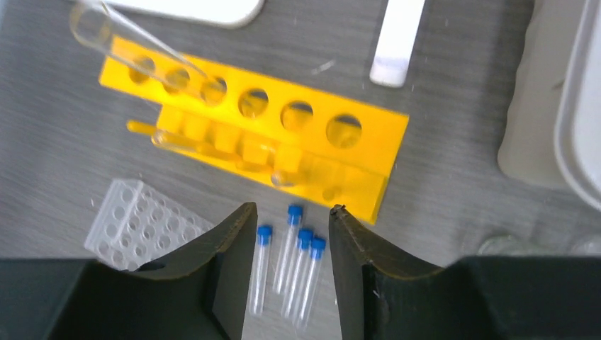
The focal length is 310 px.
the spot at pixel [338, 183] distance to camera	10 in
the spot at pixel [178, 68] camera range	9 in
farther from lens, the spot at pixel [575, 132] or the spot at pixel [56, 139]	the spot at pixel [56, 139]
depth to the spot at pixel [540, 137]	6 in
farther target (the spot at pixel [330, 96], the spot at pixel [396, 242])	the spot at pixel [396, 242]
